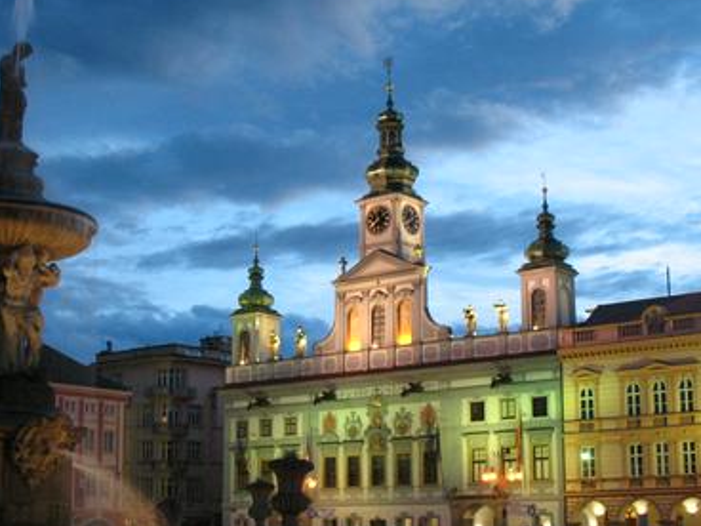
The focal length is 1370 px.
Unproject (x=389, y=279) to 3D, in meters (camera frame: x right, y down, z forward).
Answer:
(1.97, 0.82, 69.12)

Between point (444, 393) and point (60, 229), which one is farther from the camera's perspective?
point (444, 393)

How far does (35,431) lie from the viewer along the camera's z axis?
19.6m

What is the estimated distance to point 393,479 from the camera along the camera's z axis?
66.9m

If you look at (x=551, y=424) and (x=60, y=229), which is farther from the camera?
(x=551, y=424)

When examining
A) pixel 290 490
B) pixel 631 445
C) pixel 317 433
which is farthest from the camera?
pixel 317 433

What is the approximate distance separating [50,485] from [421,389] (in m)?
47.5

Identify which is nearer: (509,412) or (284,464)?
(284,464)

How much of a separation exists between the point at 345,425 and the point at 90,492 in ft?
43.3

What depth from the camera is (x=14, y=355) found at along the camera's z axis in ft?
67.3

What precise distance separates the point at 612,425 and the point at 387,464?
12.3m

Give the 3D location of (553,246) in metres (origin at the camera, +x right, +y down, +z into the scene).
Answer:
(9.85, -0.78, 66.75)

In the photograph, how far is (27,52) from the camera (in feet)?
74.4

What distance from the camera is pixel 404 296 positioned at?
68816 mm

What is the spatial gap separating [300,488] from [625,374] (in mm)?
41707

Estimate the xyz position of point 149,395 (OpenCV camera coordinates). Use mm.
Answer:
(-11459, 7552, 77766)

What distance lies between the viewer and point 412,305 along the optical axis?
225 ft

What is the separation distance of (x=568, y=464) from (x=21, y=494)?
146 feet

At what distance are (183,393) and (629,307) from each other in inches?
1097

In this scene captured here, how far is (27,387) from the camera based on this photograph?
66.1ft

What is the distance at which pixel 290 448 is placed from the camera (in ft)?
230

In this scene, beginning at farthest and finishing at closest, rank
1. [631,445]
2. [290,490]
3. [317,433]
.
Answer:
[317,433] > [631,445] > [290,490]

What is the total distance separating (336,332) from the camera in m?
71.1
